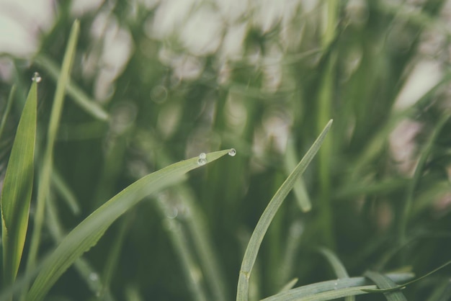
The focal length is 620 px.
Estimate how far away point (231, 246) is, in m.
0.278
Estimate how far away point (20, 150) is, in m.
0.166
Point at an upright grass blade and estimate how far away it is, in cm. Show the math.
Position in the image: (50, 143)
Edge pixels: (22, 297), (76, 20)
Apparent size = √((76 - 22)² + (297 - 20)²) = 282 px
Real size ≈ 8.5 cm
Distance = focal length · real size / apparent size = 620 · 8.5 / 282 = 18.7 cm
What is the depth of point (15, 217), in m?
0.168
